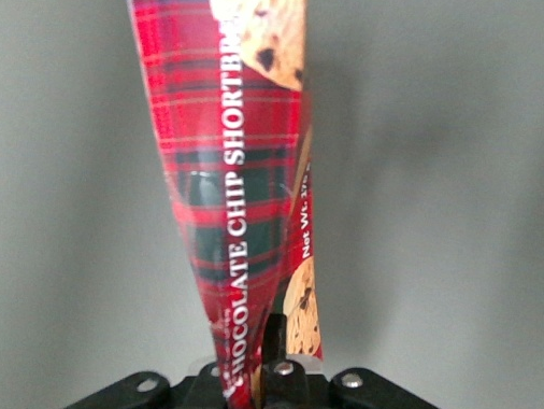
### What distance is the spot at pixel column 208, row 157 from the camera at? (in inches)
Depth: 3.4 in.

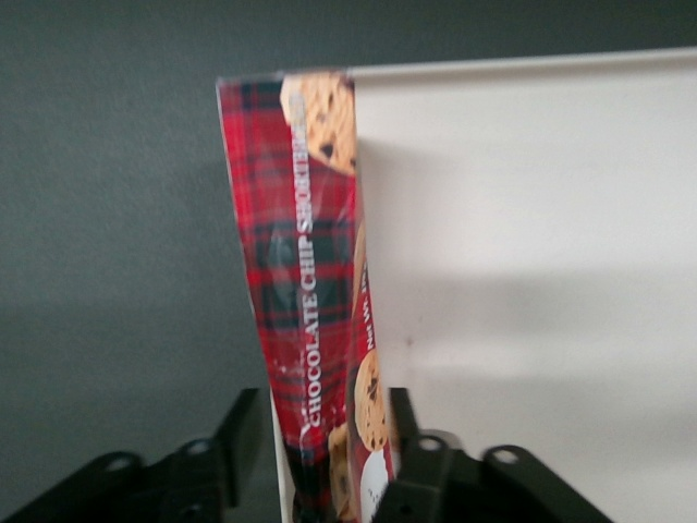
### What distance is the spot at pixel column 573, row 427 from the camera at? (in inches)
Depth: 8.4 in.

